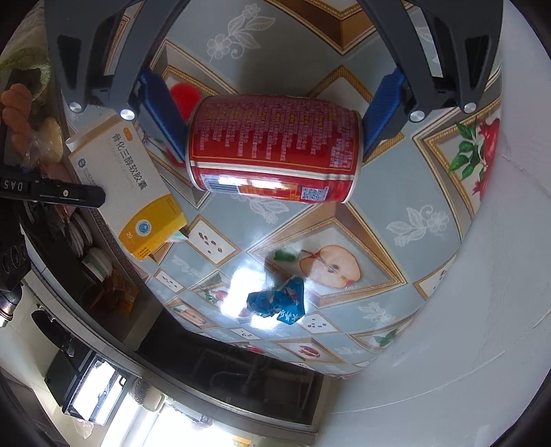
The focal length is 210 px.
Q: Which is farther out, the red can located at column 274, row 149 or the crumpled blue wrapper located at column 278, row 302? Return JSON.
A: {"answer": "crumpled blue wrapper"}
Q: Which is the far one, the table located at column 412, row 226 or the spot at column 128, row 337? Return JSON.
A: {"answer": "spot at column 128, row 337"}
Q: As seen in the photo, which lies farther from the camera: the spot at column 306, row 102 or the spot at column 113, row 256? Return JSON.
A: {"answer": "spot at column 113, row 256"}
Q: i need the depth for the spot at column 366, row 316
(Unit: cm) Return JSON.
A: {"answer_cm": 24}
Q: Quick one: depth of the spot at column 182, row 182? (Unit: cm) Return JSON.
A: {"answer_cm": 21}
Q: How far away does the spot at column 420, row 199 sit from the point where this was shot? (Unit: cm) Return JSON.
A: {"answer_cm": 14}
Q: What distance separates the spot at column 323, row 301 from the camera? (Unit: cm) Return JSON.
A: {"answer_cm": 26}
